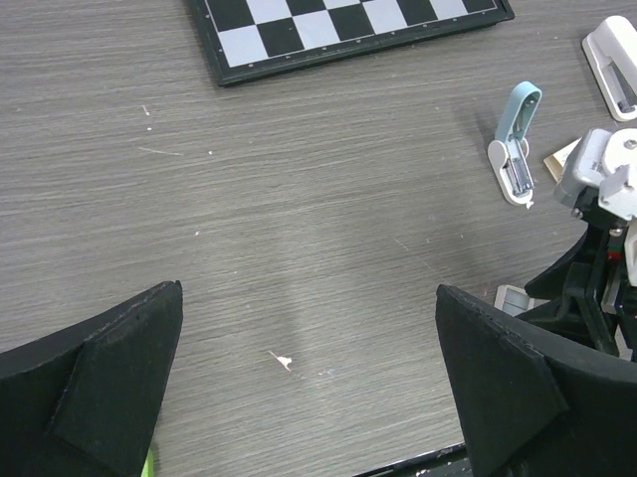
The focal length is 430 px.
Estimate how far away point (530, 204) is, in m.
0.418
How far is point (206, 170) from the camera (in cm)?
37.0
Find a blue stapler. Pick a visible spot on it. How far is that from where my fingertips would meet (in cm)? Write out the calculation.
Where the fingertips would meet: pixel (308, 292), depth ≈ 14.9 cm
Blue stapler: pixel (510, 146), depth ≈ 40.2 cm
Forward = object depth − fingertip depth = 40.2 − 14.9 = 25.3 cm
Right of the fingertips ≈ 18.5 cm
Down from the fingertips ≈ -10.7 cm
Distance = √(forward² + right² + down²) = √(25.3² + 18.5² + (-10.7)²) = 33.1 cm
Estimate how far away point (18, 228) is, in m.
0.335
